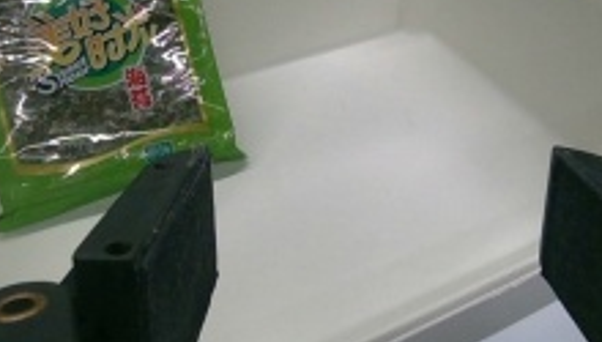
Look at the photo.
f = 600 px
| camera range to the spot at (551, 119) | 30.7 cm. |
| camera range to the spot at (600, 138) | 27.9 cm. |
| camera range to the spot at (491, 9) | 32.5 cm. |
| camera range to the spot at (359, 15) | 36.5 cm. |
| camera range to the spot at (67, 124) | 26.5 cm. |
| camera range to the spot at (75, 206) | 27.4 cm. |
